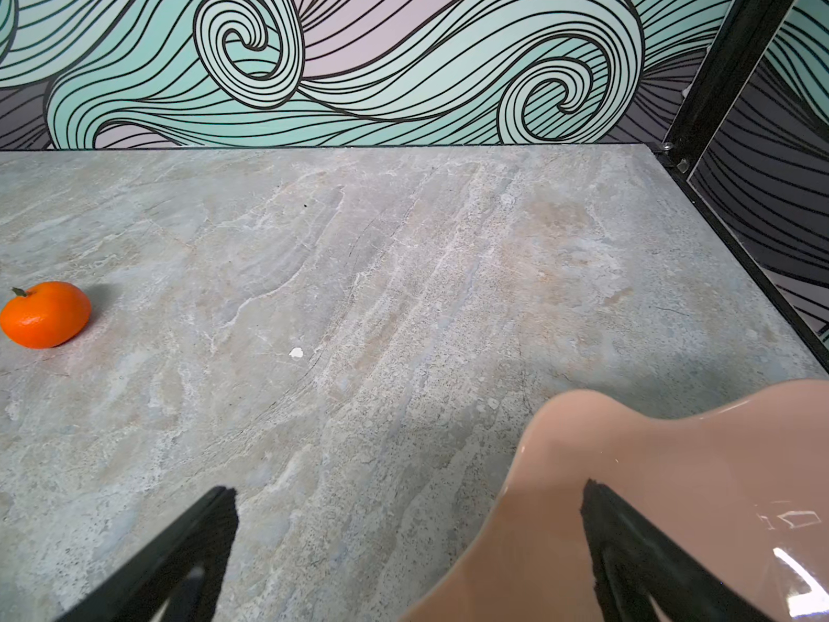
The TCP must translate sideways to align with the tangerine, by 22 centimetres left.
